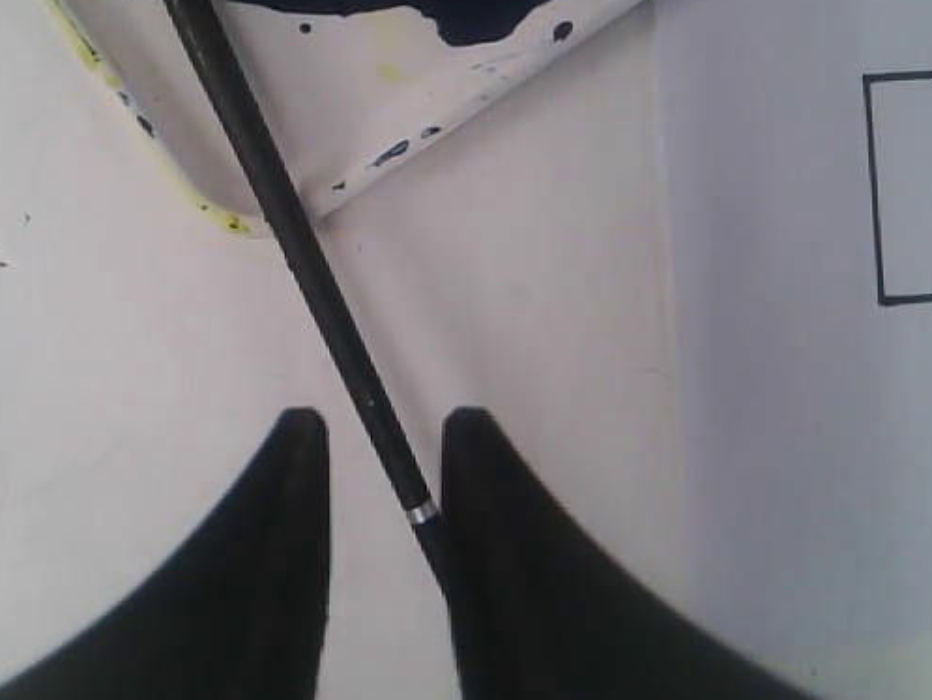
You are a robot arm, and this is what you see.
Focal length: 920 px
(1) Turn this picture through a full turn: is the square then on the left or right of it?
Solution: right
(2) If I add a logo on one half, which half makes it overlap the square, left or right?
Solution: right
